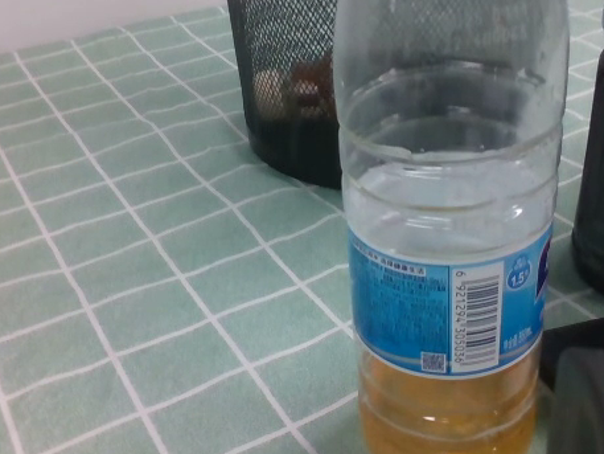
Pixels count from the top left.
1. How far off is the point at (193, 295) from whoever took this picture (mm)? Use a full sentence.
The image puts the point at (193, 295) at a depth of 372 mm.
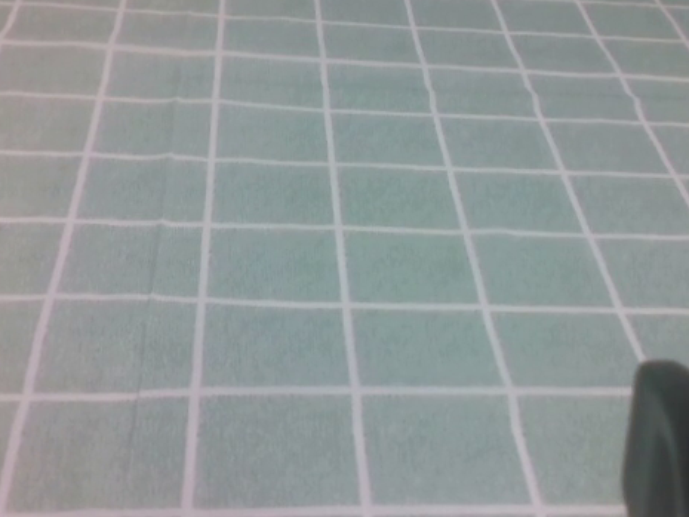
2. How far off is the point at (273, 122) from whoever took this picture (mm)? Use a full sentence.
The image puts the point at (273, 122) at a depth of 377 mm.
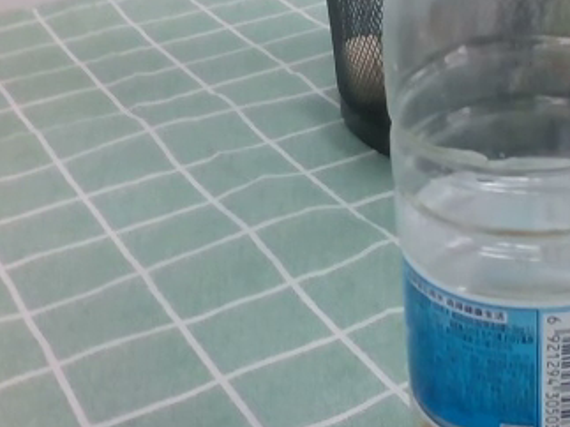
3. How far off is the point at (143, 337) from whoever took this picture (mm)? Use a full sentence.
The image puts the point at (143, 337) at a depth of 383 mm.
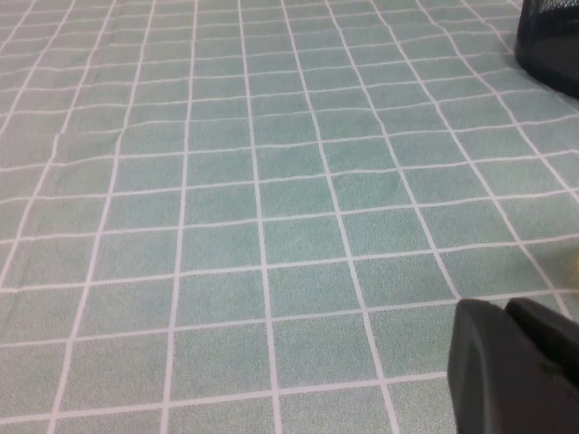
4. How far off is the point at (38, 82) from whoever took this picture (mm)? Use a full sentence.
The image puts the point at (38, 82) at a depth of 466 mm.
